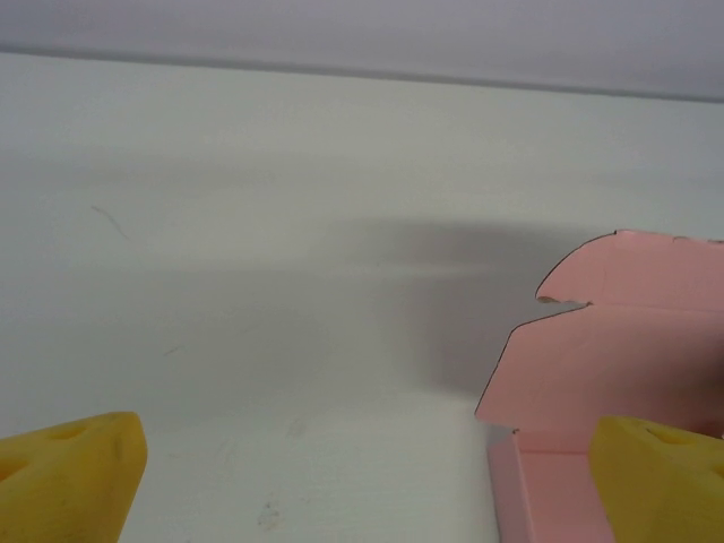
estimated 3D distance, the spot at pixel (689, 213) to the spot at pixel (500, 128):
22cm
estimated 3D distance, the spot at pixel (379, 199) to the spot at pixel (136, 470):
34cm
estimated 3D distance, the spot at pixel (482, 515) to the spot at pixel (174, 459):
19cm
